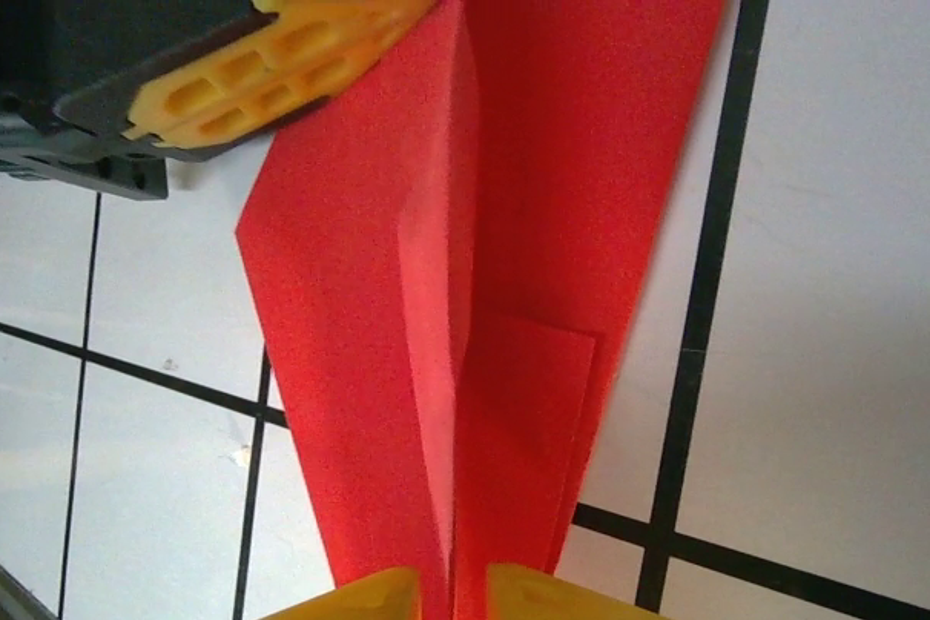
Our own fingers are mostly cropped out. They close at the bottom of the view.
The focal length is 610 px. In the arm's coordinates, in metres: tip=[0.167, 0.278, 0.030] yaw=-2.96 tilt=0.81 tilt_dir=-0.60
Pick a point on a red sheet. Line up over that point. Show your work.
Red sheet: at (447, 333)
Where the gripper would land: (520, 570)
Error right in the image ≈ -0.009 m
Error up in the image ≈ 0.042 m
Image right, in the arm's axes = (cos(yaw), sin(yaw)) = (cos(-2.96), sin(-2.96)) = (-0.984, -0.181)
Image up, in the arm's axes = (-sin(yaw), cos(yaw)) = (0.181, -0.984)
Move = error right · image right + error up · image up = -0.009 · (-0.984, -0.181) + 0.042 · (0.181, -0.984) = (0.016, -0.040) m
Target = tip + move = (0.167, 0.278) + (0.016, -0.040) = (0.183, 0.238) m
Length of the move = √(0.016² + (-0.040)²) = 0.043 m
Lined up to begin with (within 0.02 m)? 0.043 ≥ 0.02, so no
